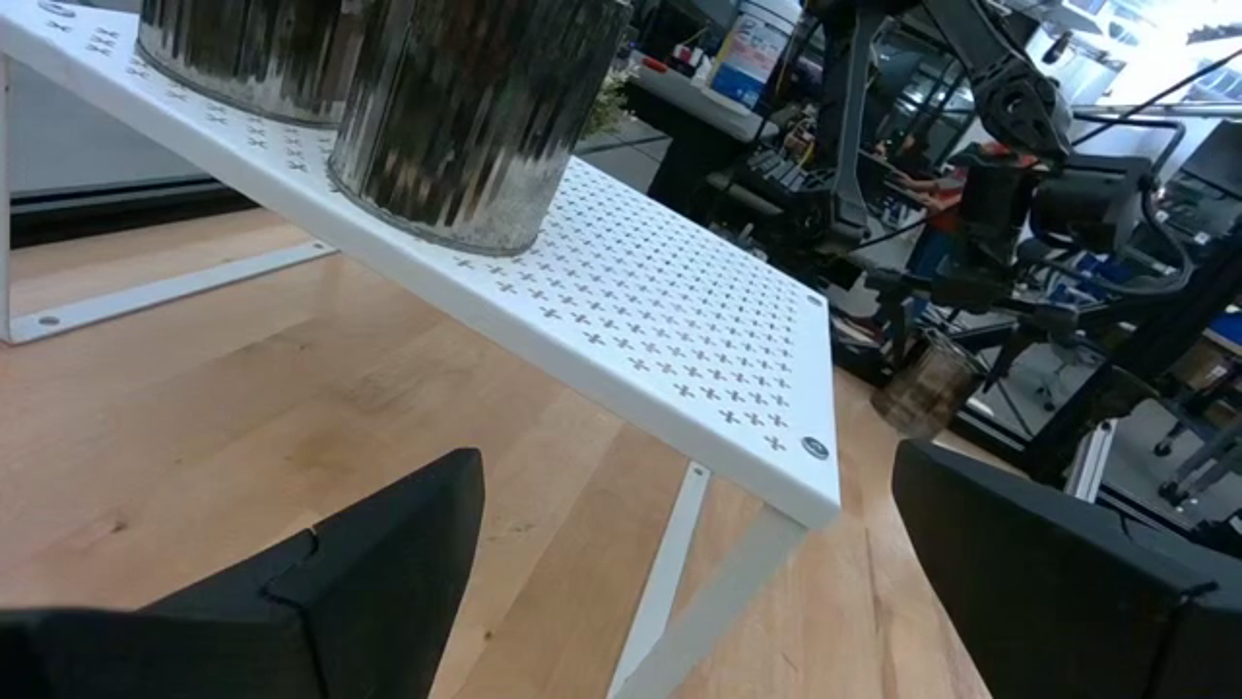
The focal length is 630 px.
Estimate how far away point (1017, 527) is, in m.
0.076
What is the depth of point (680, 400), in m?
0.189
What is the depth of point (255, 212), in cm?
44.5
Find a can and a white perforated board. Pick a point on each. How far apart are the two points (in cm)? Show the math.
Can: pixel (480, 68), depth ≈ 18.0 cm
White perforated board: pixel (649, 313), depth ≈ 23.4 cm
Difference across the image ≈ 8.4 cm
Depth difference = 23.4 − 18.0 = 5.4 cm
Straight-line distance = √(difference across the image² + depth difference²) = √(8.4² + 5.4²) = 10.0 cm
